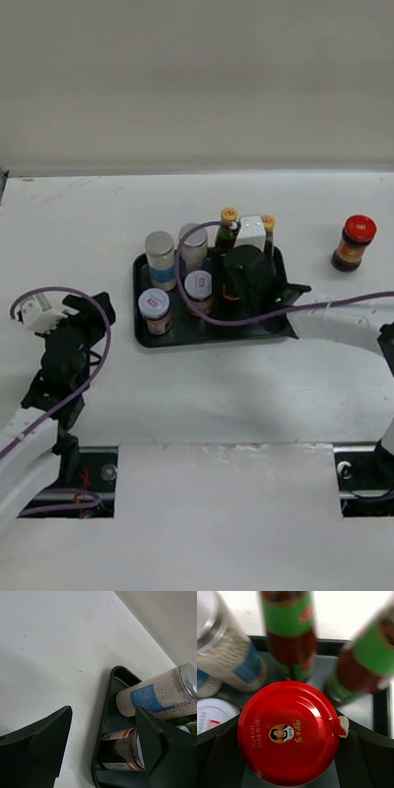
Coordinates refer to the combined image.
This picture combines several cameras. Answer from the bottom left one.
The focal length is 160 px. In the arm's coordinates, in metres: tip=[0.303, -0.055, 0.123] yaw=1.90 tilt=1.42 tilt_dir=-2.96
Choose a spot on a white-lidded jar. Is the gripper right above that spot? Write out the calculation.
White-lidded jar: at (121, 749)
Going straight down, the gripper lands at: (49, 730)
Error right in the picture ≈ 0.084 m
Error up in the picture ≈ -0.022 m
Picture right, in the arm's axes = (cos(yaw), sin(yaw)) = (cos(1.90), sin(1.90)) = (-0.323, 0.946)
Picture up, in the arm's axes = (-sin(yaw), cos(yaw)) = (-0.946, -0.323)
Move = error right · picture right + error up · picture up = 0.084 · (-0.323, 0.946) + (-0.022) · (-0.946, -0.323) = (-0.006, 0.087) m
Goal = tip + move = (0.303, -0.055) + (-0.006, 0.087) = (0.297, 0.032) m
Length of the move = √((-0.006)² + 0.087²) = 0.087 m
Lined up (within 0.02 m)? 0.087 ≥ 0.02, so no
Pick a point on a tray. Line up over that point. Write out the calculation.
Tray: at (117, 675)
Going straight down, the gripper lands at: (49, 730)
Error right in the picture ≈ 0.128 m
Error up in the picture ≈ 0.141 m
Picture right, in the arm's axes = (cos(yaw), sin(yaw)) = (cos(1.90), sin(1.90)) = (-0.323, 0.946)
Picture up, in the arm's axes = (-sin(yaw), cos(yaw)) = (-0.946, -0.323)
Move = error right · picture right + error up · picture up = 0.128 · (-0.323, 0.946) + 0.141 · (-0.946, -0.323) = (-0.175, 0.076) m
Goal = tip + move = (0.303, -0.055) + (-0.175, 0.076) = (0.128, 0.021) m
Length of the move = √((-0.175)² + 0.076²) = 0.191 m
Lined up already (within 0.02 m)? 0.191 ≥ 0.02, so no
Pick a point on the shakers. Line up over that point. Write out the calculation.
Shakers: at (156, 695)
Going straight down, the gripper lands at: (49, 730)
Error right in the picture ≈ 0.129 m
Error up in the picture ≈ 0.061 m
Picture right, in the arm's axes = (cos(yaw), sin(yaw)) = (cos(1.90), sin(1.90)) = (-0.323, 0.946)
Picture up, in the arm's axes = (-sin(yaw), cos(yaw)) = (-0.946, -0.323)
Move = error right · picture right + error up · picture up = 0.129 · (-0.323, 0.946) + 0.061 · (-0.946, -0.323) = (-0.099, 0.102) m
Goal = tip + move = (0.303, -0.055) + (-0.099, 0.102) = (0.204, 0.047) m
Length of the move = √((-0.099)² + 0.102²) = 0.142 m
Lined up already (within 0.02 m)? 0.142 ≥ 0.02, so no
